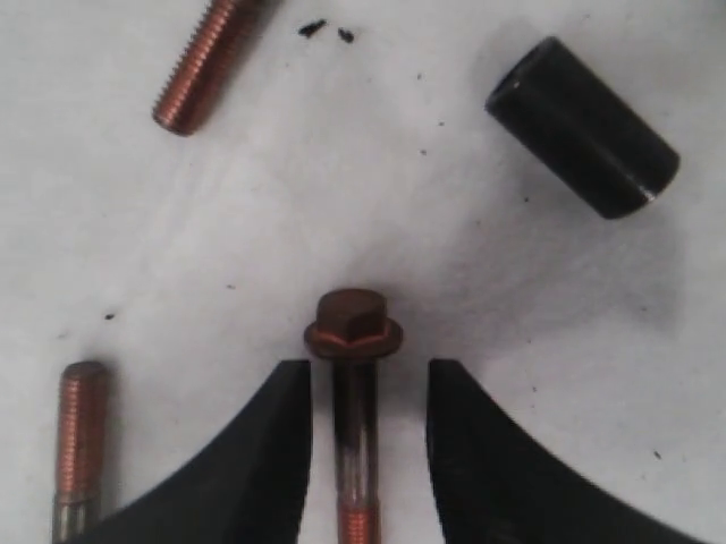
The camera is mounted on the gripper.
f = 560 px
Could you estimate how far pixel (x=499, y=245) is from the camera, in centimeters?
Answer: 12.3 cm
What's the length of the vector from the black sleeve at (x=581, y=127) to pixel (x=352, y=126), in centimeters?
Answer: 4.5 cm
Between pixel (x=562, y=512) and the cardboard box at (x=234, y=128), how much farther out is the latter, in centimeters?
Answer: cardboard box not visible
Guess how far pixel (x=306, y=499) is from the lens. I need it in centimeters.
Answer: 13.6 cm
